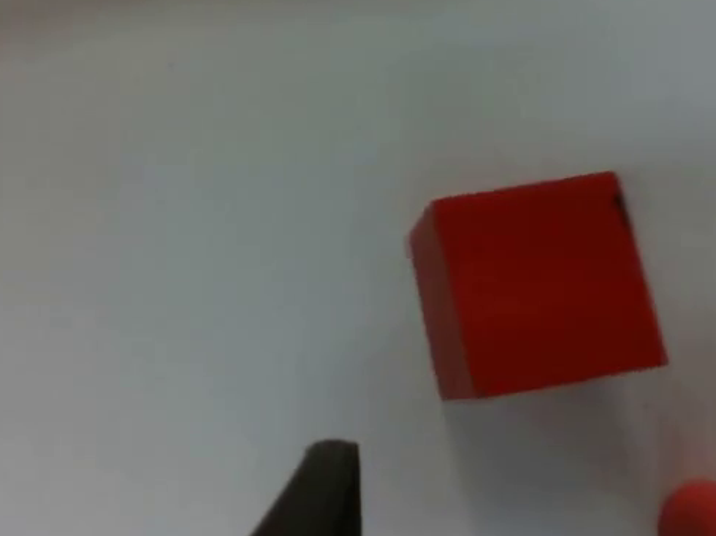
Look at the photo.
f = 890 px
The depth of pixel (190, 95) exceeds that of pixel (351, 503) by 16.7 centimeters.
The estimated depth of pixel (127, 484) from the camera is 24.3 centimeters.
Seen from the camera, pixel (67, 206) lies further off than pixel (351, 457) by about 14.6 centimeters.
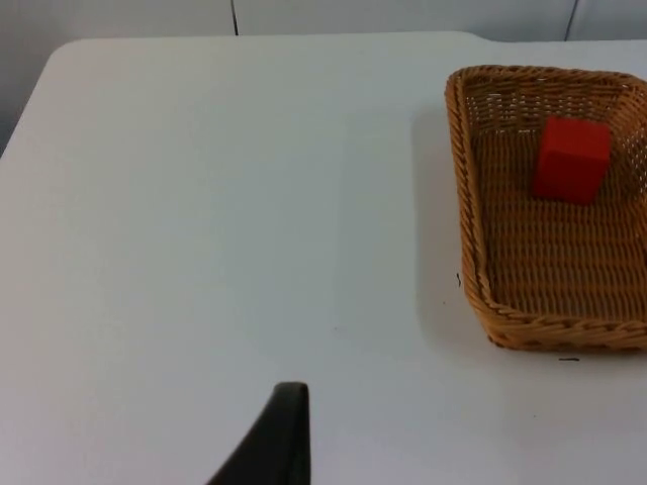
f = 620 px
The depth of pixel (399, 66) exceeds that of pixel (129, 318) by 21.9 centimeters.
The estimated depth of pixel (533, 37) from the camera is 75.7 centimeters.
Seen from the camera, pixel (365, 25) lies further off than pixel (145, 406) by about 30.7 centimeters.
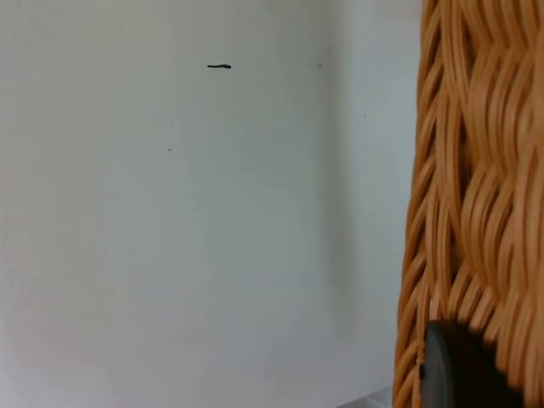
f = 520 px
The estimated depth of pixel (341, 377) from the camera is 37.2 centimeters.
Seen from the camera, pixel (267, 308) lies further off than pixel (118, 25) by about 5.8 centimeters.
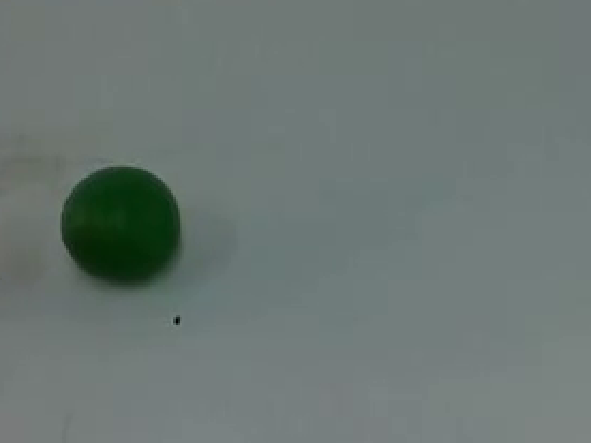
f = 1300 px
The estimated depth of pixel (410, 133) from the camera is 55.3 centimeters.
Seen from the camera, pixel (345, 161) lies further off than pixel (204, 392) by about 8.0 centimeters.
